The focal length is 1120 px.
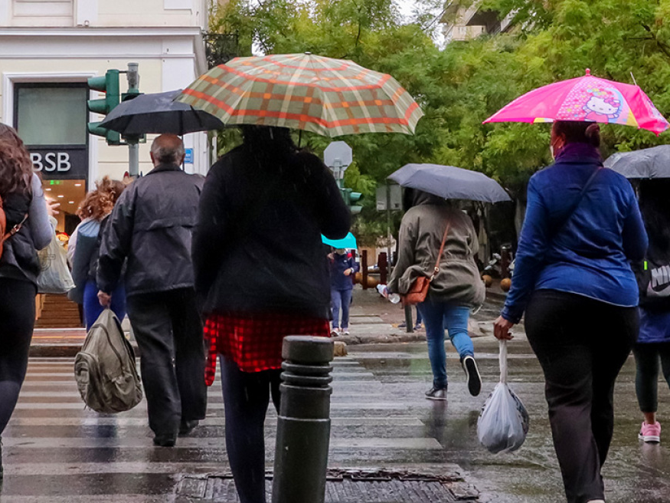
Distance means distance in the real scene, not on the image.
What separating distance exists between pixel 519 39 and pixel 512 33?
830 inches

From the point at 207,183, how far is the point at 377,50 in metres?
27.7

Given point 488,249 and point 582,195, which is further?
point 488,249

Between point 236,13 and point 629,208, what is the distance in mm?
25986

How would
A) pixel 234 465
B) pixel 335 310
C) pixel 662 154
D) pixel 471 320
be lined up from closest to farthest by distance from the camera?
pixel 234 465 < pixel 662 154 < pixel 335 310 < pixel 471 320

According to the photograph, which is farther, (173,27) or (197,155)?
(197,155)

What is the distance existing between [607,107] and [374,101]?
120 centimetres

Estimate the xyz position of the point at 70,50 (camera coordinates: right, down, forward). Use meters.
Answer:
(-4.87, -3.68, 20.59)

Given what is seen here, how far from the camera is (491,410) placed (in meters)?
5.50

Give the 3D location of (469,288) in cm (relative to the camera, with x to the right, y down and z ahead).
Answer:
(110, 30, 922)

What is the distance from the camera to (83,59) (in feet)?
67.6

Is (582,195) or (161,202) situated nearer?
(582,195)

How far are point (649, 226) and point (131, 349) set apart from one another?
3285mm

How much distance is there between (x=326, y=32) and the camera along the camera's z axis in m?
31.0

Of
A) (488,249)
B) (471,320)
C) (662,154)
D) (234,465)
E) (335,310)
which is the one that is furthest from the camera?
(488,249)

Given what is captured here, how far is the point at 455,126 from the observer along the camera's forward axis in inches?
1293

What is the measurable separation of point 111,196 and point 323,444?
5.57 metres

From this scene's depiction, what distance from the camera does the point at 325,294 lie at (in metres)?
4.49

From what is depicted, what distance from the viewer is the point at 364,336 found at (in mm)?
17855

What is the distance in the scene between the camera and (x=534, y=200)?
4907 millimetres

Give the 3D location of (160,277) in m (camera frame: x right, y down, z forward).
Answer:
(-1.07, 0.16, 6.85)

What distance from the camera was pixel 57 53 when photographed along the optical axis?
20552mm

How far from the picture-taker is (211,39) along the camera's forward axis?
25.2m
